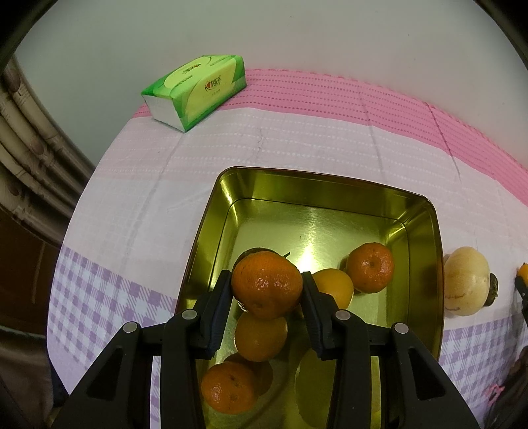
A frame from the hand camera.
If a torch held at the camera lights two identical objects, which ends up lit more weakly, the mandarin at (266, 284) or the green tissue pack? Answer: The green tissue pack.
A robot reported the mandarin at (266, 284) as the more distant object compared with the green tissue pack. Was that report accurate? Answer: No.
